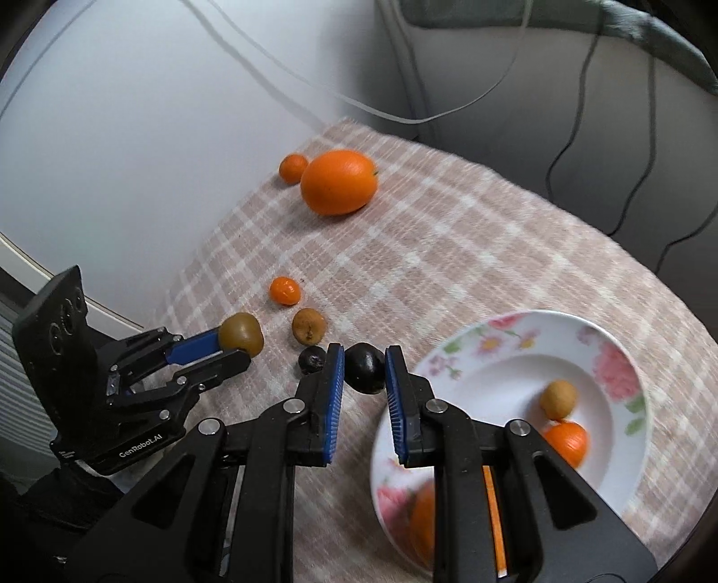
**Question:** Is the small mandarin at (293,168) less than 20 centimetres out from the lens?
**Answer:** no

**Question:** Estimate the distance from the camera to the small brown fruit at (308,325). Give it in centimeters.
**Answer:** 20.4 centimetres

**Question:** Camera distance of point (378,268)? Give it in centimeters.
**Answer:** 23.1 centimetres

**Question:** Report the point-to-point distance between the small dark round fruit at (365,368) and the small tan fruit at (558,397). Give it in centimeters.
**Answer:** 11.5 centimetres

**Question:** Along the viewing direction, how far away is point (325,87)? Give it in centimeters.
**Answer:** 32.7 centimetres

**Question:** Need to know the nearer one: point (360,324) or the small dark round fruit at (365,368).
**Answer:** the small dark round fruit at (365,368)

